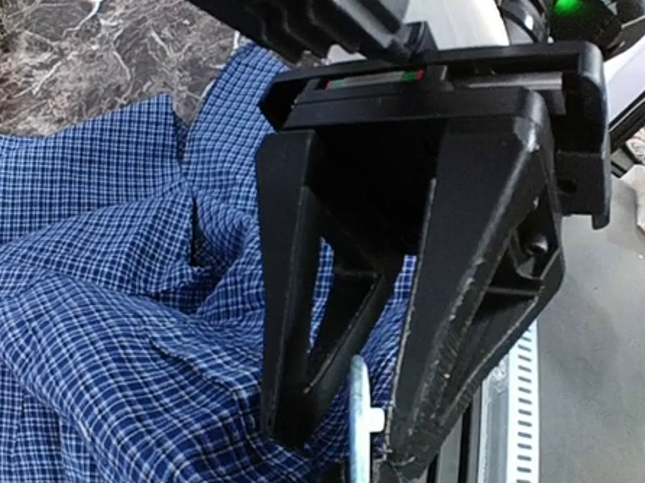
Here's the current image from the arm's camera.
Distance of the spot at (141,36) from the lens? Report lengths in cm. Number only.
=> 45.0
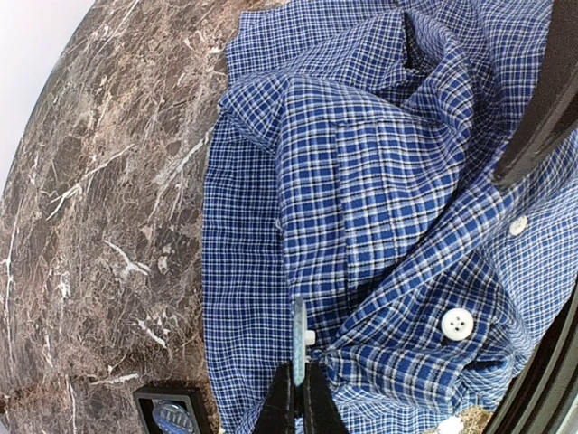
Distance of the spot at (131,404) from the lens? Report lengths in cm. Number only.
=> 26.2
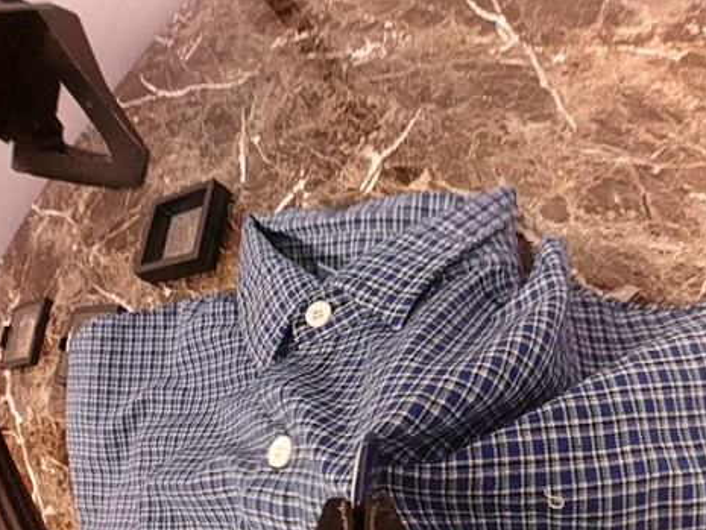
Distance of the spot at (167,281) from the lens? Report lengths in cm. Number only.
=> 37.5
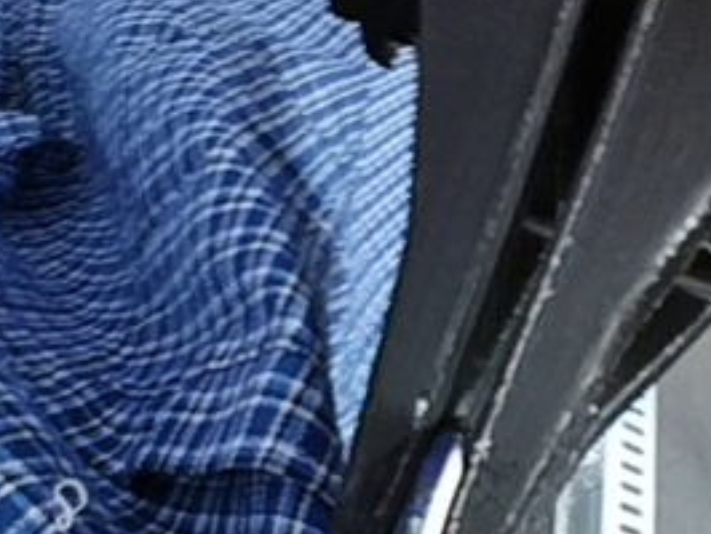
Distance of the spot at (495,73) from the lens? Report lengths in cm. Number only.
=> 8.8
